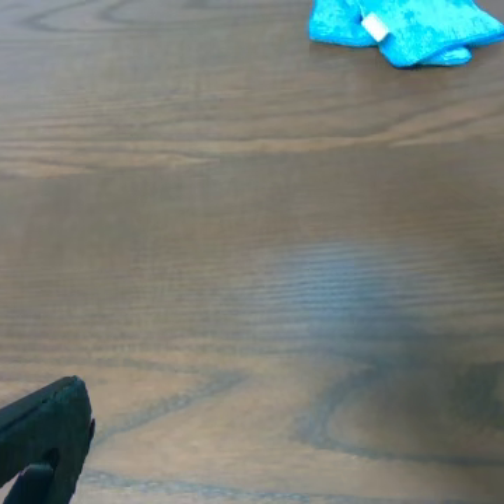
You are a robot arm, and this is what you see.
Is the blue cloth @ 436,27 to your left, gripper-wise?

no

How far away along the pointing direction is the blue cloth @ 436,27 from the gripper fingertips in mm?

362 millimetres

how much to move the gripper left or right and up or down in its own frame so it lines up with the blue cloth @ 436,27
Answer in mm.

110 millimetres right; 84 millimetres up

